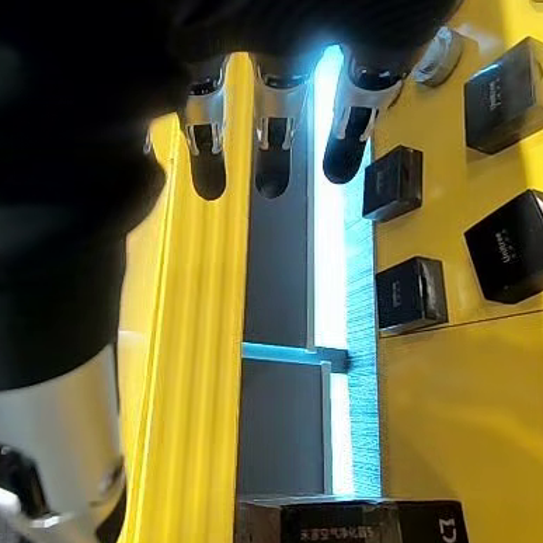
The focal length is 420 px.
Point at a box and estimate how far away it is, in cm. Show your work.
Position in the image: (526, 249)
Endpoints: (502, 206), (541, 289)
Span in the image = sqrt((541 - 502)**2 + (289 - 206)**2) = 92 px
Real span ~ 11.1 cm
Distance = focal length * real span / span in the image = 420 * 11.1 / 92 = 50.7 cm
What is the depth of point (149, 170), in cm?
7.1
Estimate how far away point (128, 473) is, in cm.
21.3
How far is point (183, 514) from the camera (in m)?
0.22
